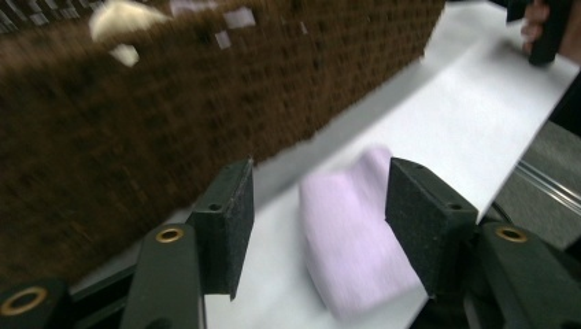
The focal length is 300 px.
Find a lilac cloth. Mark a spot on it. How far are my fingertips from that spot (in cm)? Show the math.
Where the fingertips would meet: at (316, 184), depth ≈ 11.4 cm
Lilac cloth: at (362, 272), depth ≈ 15.7 cm
Forward = object depth − fingertip depth = 15.7 − 11.4 = 4.3 cm
Right of the fingertips ≈ 2.8 cm
Down from the fingertips ≈ 4.9 cm
Total distance = √(forward² + right² + down²) = √(4.3² + 2.8² + 4.9²) = 7.1 cm
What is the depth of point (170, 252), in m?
0.061
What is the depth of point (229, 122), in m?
0.160
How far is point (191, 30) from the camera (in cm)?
11.0
